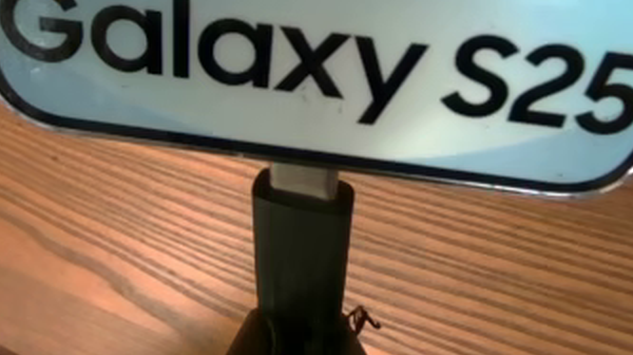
how far away is the spot at pixel <521, 107> from the camera in this shot
[metres] A rough figure will do.
0.06m.
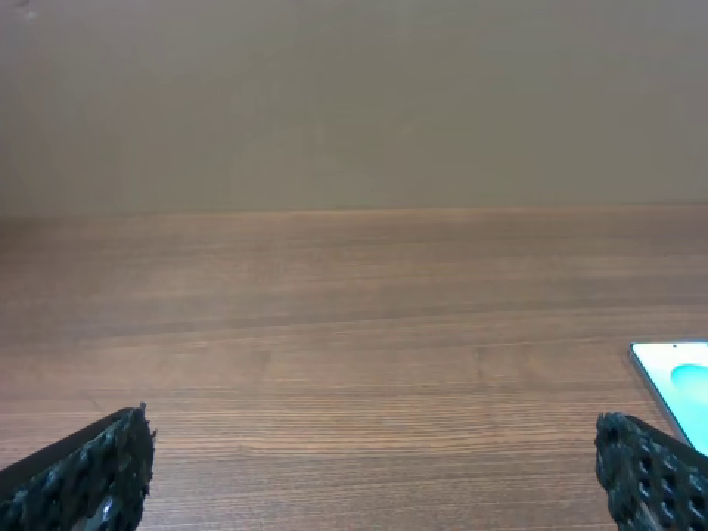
how far away is the spot at pixel <620, 124> from the camera in this shot
[metres] A rough figure will do.
0.56m.
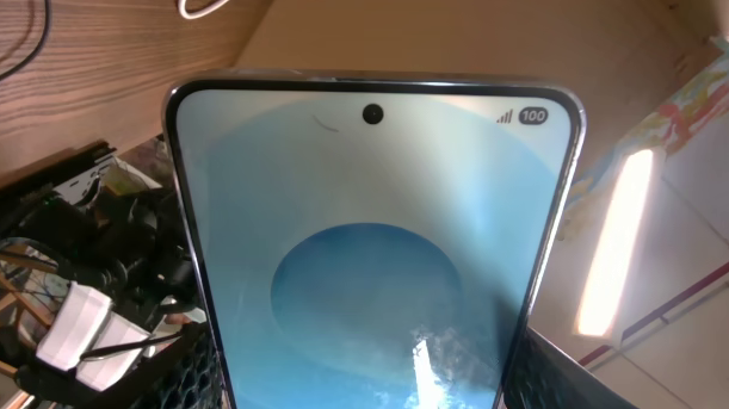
how far away is the spot at pixel <146, 322> from the camera in this shot
[metres] A rough figure will do.
0.46m.
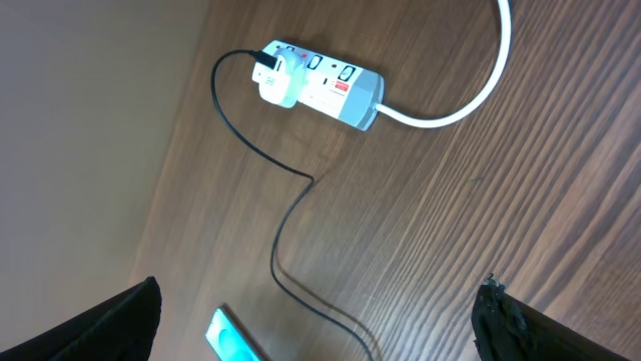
how far away is the spot at pixel <176, 66> from the camera in this shot
[metres] A rough figure will do.
0.62m.
